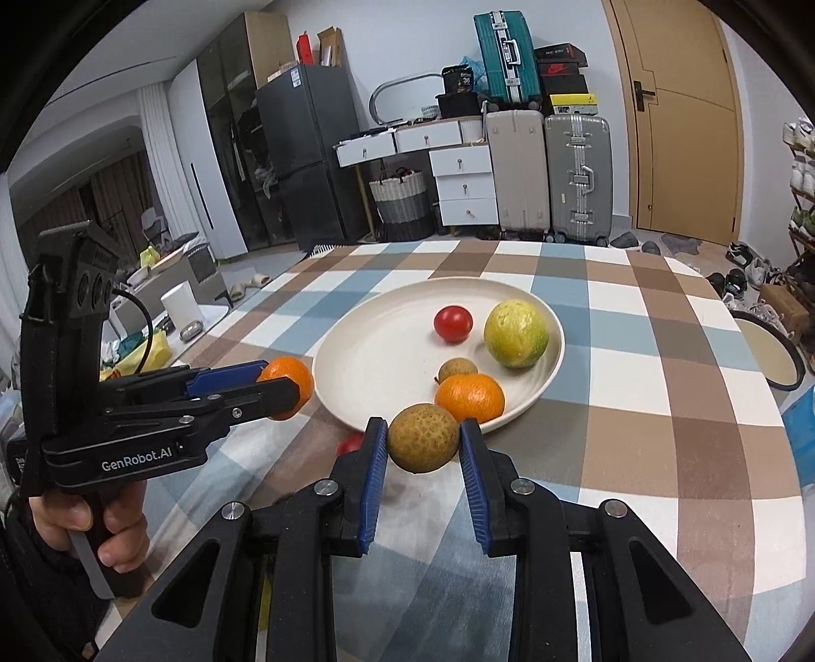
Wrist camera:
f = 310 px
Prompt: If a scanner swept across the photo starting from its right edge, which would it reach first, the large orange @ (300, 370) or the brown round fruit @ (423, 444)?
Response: The brown round fruit

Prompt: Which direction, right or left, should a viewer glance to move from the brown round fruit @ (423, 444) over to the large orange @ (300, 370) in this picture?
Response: Left

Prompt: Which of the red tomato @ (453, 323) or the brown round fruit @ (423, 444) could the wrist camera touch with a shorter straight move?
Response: The brown round fruit

